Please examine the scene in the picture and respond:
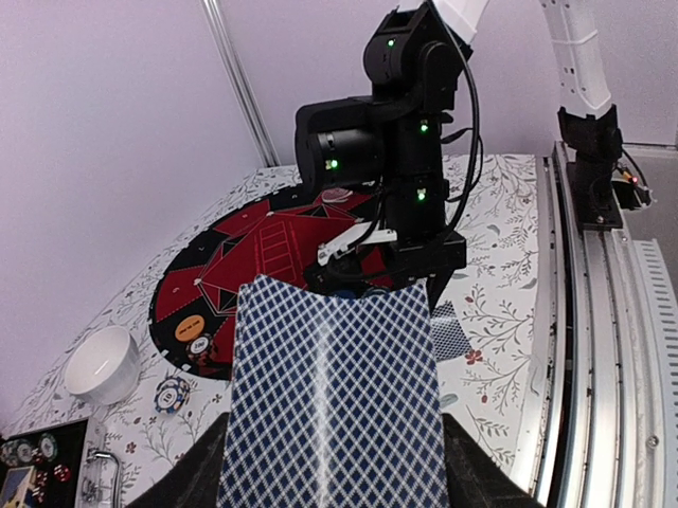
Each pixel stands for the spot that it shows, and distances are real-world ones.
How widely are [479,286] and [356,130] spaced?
24.3cm

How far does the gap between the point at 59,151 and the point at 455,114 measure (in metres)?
0.786

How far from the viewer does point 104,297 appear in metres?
0.605

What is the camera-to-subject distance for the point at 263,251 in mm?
594

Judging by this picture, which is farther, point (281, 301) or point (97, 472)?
point (97, 472)

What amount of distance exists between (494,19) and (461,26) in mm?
445

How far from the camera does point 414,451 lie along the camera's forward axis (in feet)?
0.249

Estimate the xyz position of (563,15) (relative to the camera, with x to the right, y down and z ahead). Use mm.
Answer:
(257, -265, 293)

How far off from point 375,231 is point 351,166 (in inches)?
2.98

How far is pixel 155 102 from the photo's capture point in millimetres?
669

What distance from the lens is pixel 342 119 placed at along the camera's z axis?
0.261 metres

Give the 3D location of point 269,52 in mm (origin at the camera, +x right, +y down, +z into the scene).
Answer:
(-163, -482, 786)

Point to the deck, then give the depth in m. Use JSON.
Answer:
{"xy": [334, 402], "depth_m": 0.089}

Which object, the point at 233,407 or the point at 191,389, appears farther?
the point at 191,389

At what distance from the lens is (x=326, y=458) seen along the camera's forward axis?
77mm

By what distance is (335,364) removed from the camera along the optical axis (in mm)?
98

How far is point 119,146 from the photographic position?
611 millimetres

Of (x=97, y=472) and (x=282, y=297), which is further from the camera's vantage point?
(x=97, y=472)
